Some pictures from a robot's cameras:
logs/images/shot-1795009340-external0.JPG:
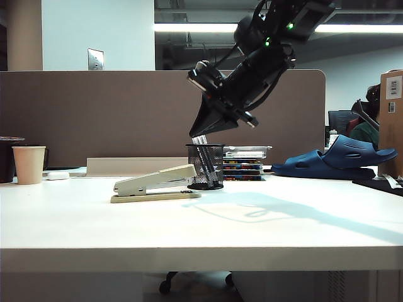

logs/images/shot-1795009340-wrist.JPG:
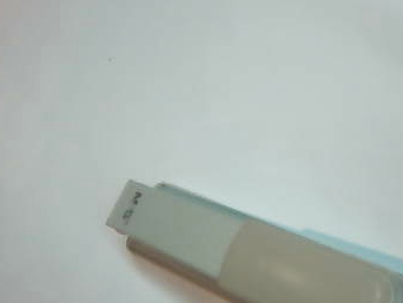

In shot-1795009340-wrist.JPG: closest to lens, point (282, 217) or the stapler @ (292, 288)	The stapler @ (292, 288).
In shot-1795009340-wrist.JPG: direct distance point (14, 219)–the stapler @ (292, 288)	21.9 centimeters.
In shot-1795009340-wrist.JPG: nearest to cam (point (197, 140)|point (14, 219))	Point (197, 140).
